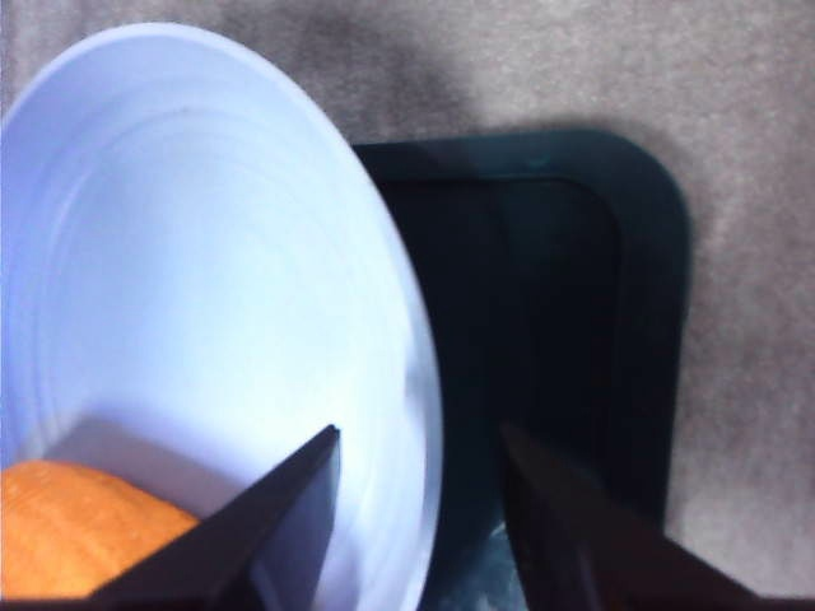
| fingertip offset to the corn located at x=77, y=536 | 99 mm to the left, then 50 mm down, then 26 mm forward |
| the plate located at x=192, y=255 horizontal offset from tool tip | 72 mm to the left |
| Image-frame vertical shift to point the jaws at the plate located at x=192, y=255 | Up |
| lateral correction for the black tray located at x=560, y=320 | Right |
| Own-frame vertical gripper shift toward the black tray located at x=560, y=320 | Up |
| camera-to-plate located at x=192, y=255 distance | 183 mm |
